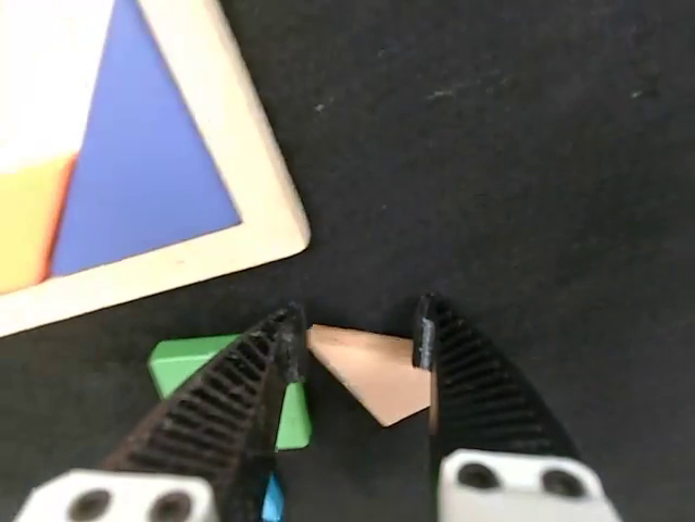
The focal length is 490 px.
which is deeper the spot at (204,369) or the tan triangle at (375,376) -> the tan triangle at (375,376)
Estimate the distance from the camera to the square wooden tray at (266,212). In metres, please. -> roughly 0.11 m
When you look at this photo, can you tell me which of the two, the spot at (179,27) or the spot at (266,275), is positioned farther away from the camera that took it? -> the spot at (266,275)
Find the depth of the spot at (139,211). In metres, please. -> roughly 0.11 m
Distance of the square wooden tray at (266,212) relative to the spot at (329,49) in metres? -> roughly 0.04 m
